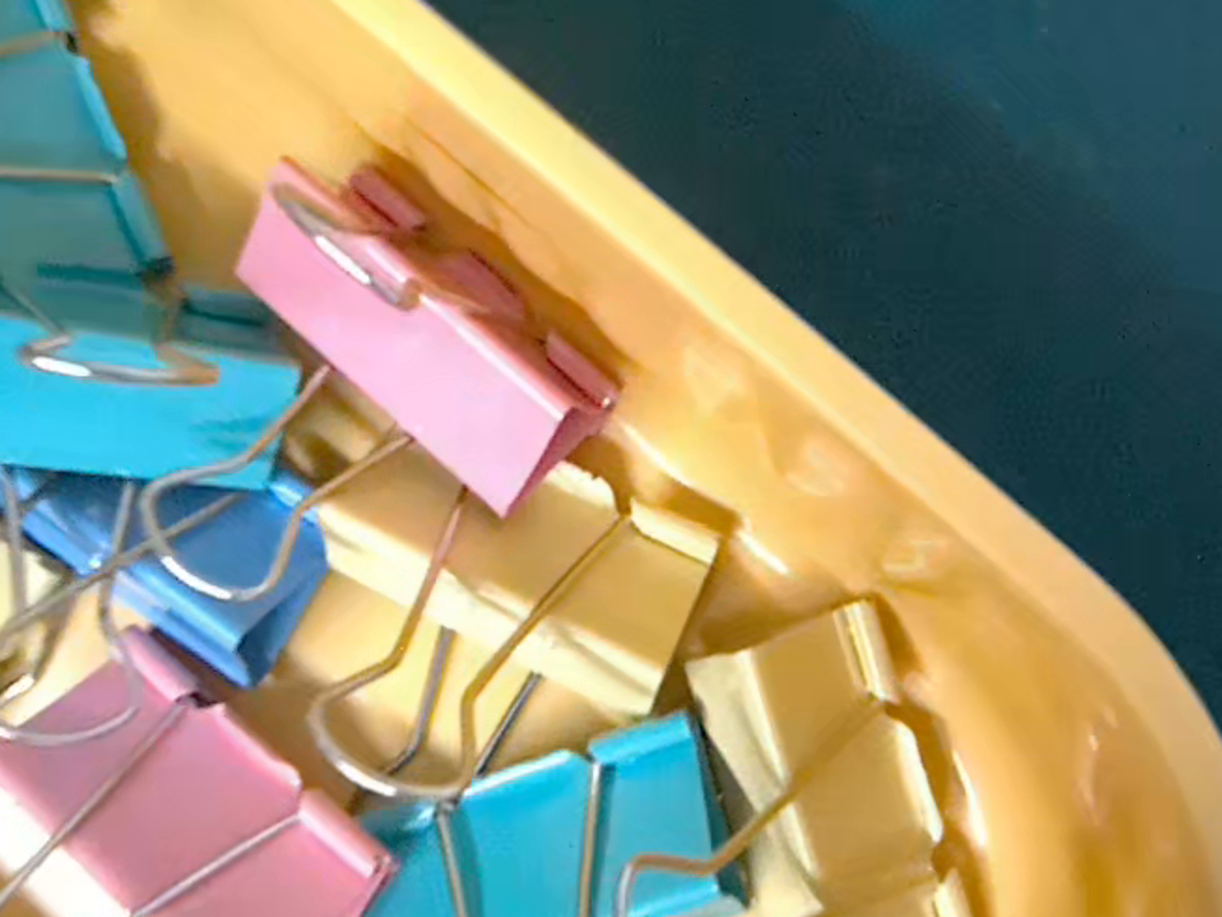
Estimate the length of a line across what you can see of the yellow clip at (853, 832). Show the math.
Physical size ≈ 2.7 cm
Edge pixels: (753, 864), (937, 807)
Size in the image = sqrt((937 - 753)^2 + (864 - 807)^2) = 193 px
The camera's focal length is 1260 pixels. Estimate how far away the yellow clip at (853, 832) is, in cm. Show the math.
Distance = focal length * physical size / size in the image = 1260 * 2.7 / 193 = 17.6 cm
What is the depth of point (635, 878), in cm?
17.5
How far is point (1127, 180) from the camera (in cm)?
19.8
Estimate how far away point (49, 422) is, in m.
0.170
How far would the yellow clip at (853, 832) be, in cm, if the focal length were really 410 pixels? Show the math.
Distance = focal length * physical size / size in the image = 410 * 2.7 / 193 = 5.7 cm
